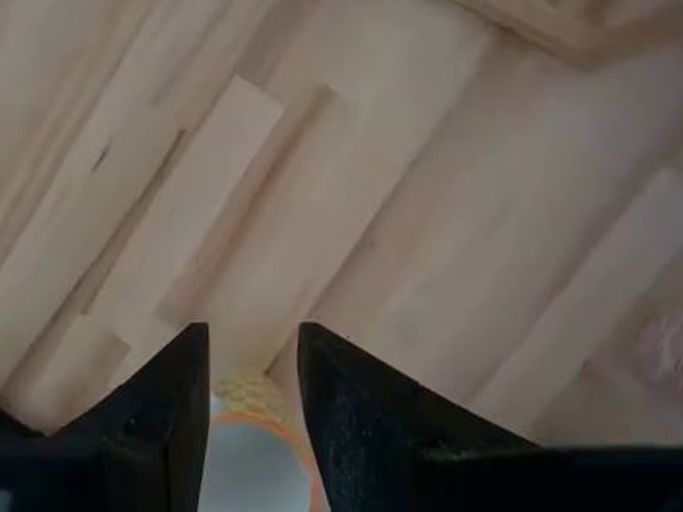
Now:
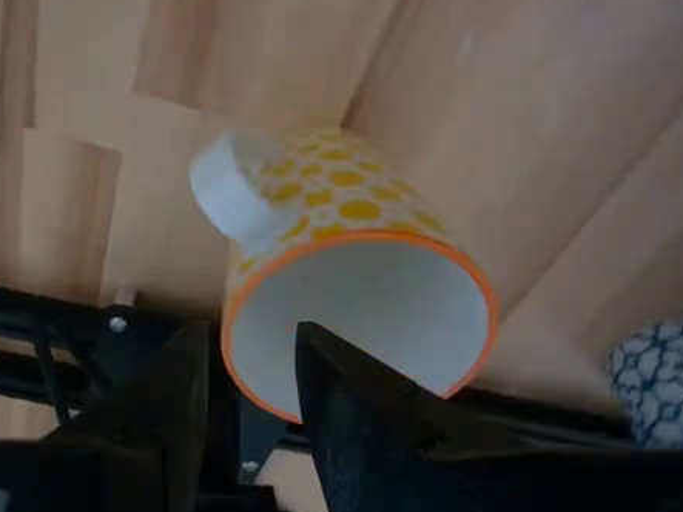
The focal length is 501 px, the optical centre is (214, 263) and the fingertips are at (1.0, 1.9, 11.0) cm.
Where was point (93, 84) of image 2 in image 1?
[132, 302]
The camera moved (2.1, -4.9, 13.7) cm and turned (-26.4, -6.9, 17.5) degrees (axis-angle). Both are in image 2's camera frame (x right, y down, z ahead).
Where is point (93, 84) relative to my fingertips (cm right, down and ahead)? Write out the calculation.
In image 1: (132, 302)
Lens distortion: small
Without the rotation = (132, 302) rotated by (26.4, 6.9, -17.5) degrees = (169, 81)
Disparity in x = 169 - 93 = 76 px
Pixels from centre = 169 - 214 = -45 px
Depth = (focal length · move right - pixels from centre · move ahead) / disparity = (501 · 2.1 - (-45) · 13.7) / 76 = (1052.1 - (-616.5)) / 76 = 1668.6 / 76 = 22.0 cm
Right of the camera = (x - centre x) · depth / focal length = (93 - 214) · 22.0 / 501 = -5.3 cm
Down from the camera = (y - centre y) · depth / focal length = (84 - 263) · 22.0 / 501 = -7.9 cm
Offset = (right, down, depth) - fingertips = (-5.3, -7.9, 22.0) - (1.0, 1.9, 11.0) = (-6.3, -9.8, 11.0) cm
Would closing now pinch that exact spot? no
